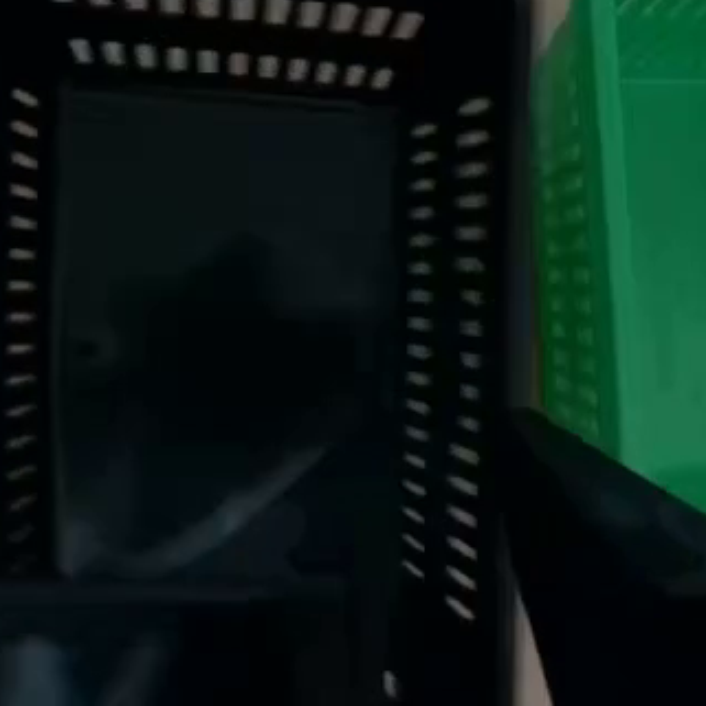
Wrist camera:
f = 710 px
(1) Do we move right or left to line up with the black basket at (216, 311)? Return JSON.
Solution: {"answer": "left"}
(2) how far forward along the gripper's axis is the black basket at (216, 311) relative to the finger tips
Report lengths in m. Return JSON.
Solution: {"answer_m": 0.146}
